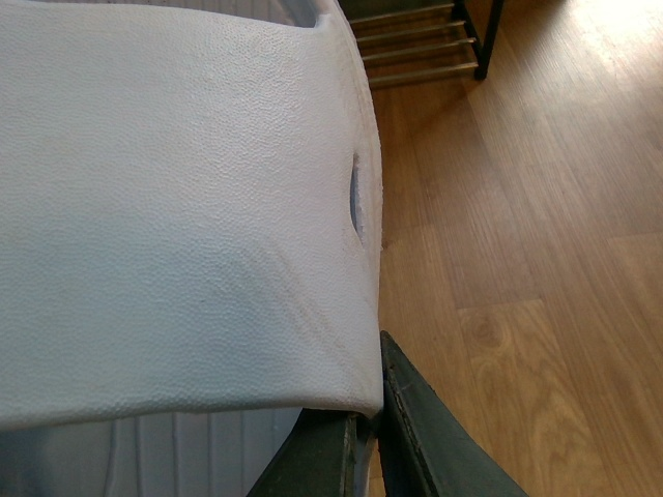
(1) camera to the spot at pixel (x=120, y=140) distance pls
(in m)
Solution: 0.064m.
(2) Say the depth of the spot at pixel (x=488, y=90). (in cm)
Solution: 70.9cm.
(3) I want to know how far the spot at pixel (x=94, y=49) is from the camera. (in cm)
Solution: 7.1cm.
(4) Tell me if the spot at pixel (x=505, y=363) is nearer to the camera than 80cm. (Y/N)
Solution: Y.
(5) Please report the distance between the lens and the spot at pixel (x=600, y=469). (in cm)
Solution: 41.0cm.
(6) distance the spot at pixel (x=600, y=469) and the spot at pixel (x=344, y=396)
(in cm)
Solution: 47.7cm.
